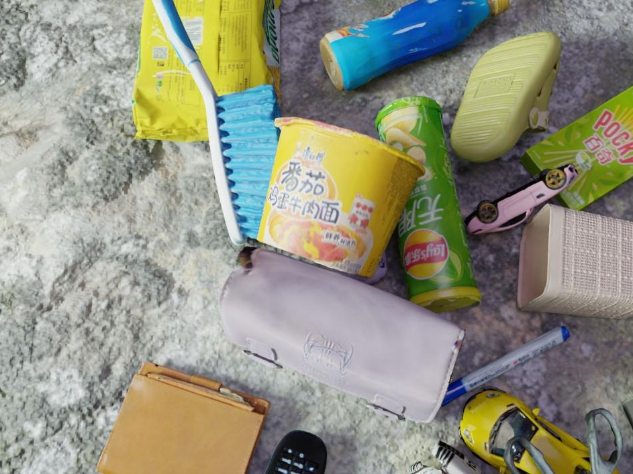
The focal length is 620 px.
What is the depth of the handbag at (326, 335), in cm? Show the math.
Edge pixels: (222, 286), (449, 380)
True size parallel to the image plane ≈ 21.6 cm
Apparent size = √((449 - 222)² + (380 - 286)²) = 246 px
Distance = focal length · true size / apparent size = 620 · 21.6 / 246 = 54.4 cm
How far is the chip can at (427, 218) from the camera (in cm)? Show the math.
Edge pixels: (404, 97), (449, 311)
True size parallel to the image plane ≈ 22.0 cm
Apparent size = √((449 - 404)² + (311 - 97)²) = 219 px
Distance = focal length · true size / apparent size = 620 · 22.0 / 219 = 62.3 cm
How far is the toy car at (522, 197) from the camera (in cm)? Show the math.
Edge pixels: (465, 230), (577, 174)
True size parallel to the image plane ≈ 12.6 cm
Apparent size = √((577 - 465)² + (230 - 174)²) = 125 px
Distance = focal length · true size / apparent size = 620 · 12.6 / 125 = 62.5 cm
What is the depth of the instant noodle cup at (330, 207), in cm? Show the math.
Edge pixels: (275, 125), (424, 174)
True size parallel to the image plane ≈ 14.0 cm
Apparent size = √((424 - 275)² + (174 - 125)²) = 157 px
Distance = focal length · true size / apparent size = 620 · 14.0 / 157 = 55.3 cm
